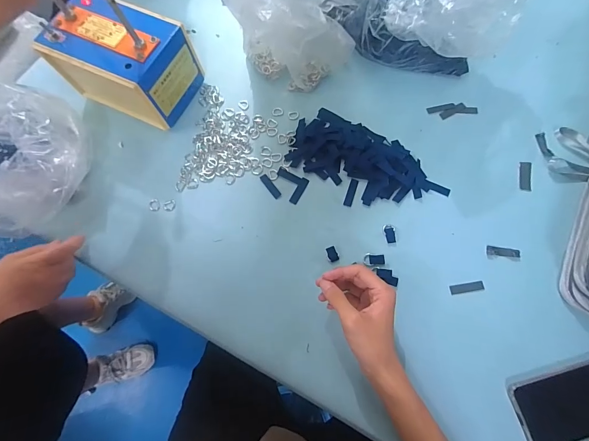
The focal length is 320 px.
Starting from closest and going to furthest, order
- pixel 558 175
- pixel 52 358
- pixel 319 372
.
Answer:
pixel 319 372
pixel 558 175
pixel 52 358

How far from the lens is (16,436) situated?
698 mm

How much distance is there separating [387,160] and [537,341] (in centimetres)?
33.0

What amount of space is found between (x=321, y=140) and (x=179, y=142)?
0.238m

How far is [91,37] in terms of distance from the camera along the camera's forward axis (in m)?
0.467

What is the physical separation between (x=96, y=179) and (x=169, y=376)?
35.10 inches

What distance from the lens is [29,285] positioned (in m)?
0.430

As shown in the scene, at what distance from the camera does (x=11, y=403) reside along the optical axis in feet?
2.313

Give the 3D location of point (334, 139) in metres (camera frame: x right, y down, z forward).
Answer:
(0.068, -0.132, 0.513)

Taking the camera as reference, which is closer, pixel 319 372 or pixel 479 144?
pixel 319 372

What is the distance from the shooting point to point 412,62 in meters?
0.526

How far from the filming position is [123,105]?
552 mm

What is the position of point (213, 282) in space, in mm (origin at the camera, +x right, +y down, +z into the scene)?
(-116, 91, 480)

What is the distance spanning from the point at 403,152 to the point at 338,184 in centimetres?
11.9

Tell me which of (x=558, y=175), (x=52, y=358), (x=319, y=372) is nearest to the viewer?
(x=319, y=372)

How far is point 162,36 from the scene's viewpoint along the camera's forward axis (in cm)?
46.4

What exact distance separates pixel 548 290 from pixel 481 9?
1.411 feet

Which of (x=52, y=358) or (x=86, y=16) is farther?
(x=52, y=358)

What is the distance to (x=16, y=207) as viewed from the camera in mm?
473

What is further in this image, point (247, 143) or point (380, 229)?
point (247, 143)

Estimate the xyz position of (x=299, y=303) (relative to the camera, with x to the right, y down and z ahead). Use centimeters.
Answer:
(1.0, 11.8, 45.4)

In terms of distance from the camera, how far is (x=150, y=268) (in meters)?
0.487

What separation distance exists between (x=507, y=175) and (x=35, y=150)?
27.66 inches
